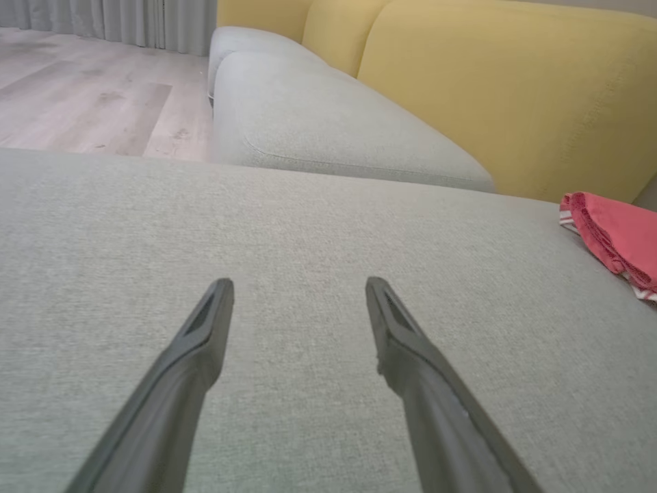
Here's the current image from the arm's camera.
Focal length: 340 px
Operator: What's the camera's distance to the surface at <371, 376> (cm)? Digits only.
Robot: 18.1
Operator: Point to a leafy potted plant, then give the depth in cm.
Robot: can't see any leafy potted plant
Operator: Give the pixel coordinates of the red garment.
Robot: <653, 249>
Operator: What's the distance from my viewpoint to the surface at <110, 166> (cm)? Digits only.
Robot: 31.1
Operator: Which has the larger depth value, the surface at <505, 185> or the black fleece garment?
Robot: not in view
